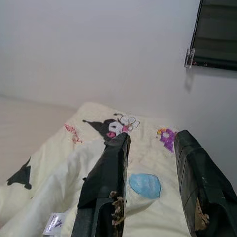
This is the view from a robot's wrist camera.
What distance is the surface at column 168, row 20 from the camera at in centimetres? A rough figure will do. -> Looks like 83 cm.
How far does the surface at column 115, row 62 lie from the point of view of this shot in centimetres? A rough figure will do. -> It's about 95 cm away.
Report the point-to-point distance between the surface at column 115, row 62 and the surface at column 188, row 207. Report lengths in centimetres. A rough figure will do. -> Roughly 92 cm in a straight line.
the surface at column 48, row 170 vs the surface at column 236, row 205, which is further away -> The surface at column 48, row 170 is the farther one.
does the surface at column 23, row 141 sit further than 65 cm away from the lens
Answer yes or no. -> Yes
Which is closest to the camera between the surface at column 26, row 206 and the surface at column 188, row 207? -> The surface at column 188, row 207 is closer.
